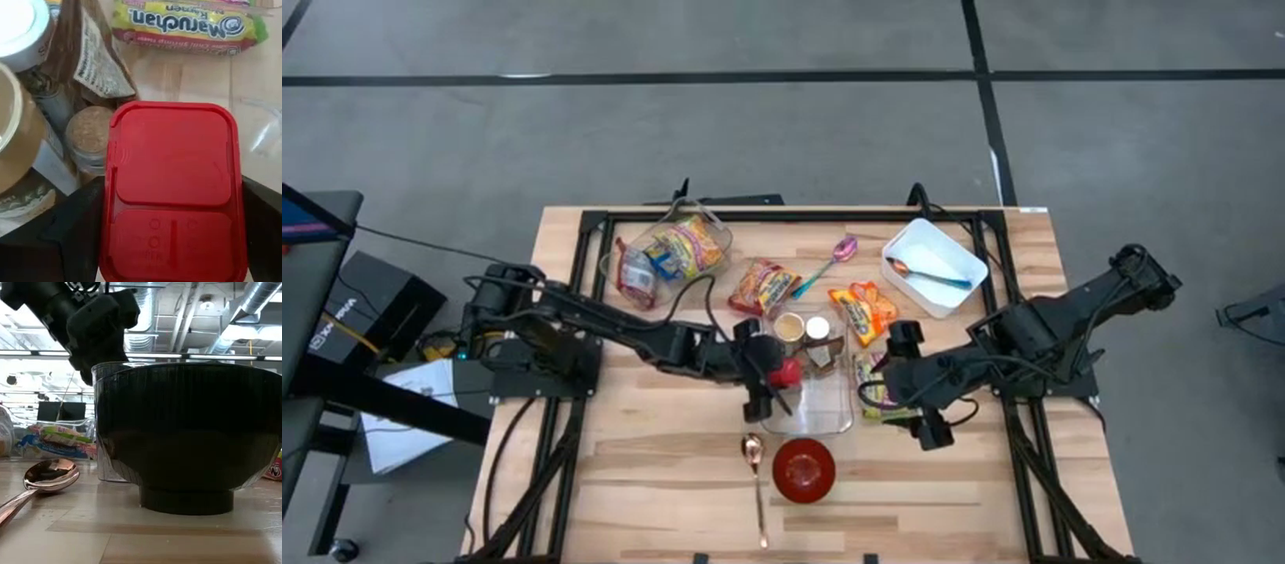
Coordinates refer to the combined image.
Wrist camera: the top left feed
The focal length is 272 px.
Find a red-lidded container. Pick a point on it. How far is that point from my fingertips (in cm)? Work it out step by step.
Where the fingertips would meet: pixel (171, 188), depth ≈ 11.0 cm
Red-lidded container: pixel (174, 193), depth ≈ 8.9 cm
Ahead = object depth − fingertip depth = 8.9 − 11.0 = -2.1 cm
Right of the fingertips ≈ -0.1 cm
Down from the fingertips ≈ -0.2 cm
Straight-line distance = √(ahead² + right² + down²) = √((-2.1)² + (-0.1)² + (-0.2)²) = 2.1 cm
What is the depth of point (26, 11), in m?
0.127
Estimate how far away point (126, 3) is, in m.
0.221
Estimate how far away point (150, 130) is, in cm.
9.7
